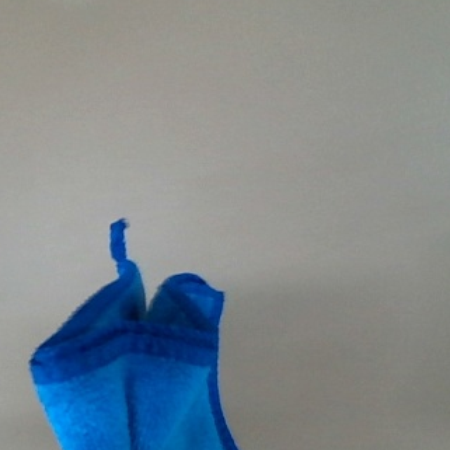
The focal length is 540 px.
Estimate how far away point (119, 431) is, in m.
0.140
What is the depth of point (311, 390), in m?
0.470
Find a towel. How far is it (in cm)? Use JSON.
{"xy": [126, 375], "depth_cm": 14.5}
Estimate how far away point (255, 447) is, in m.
0.503
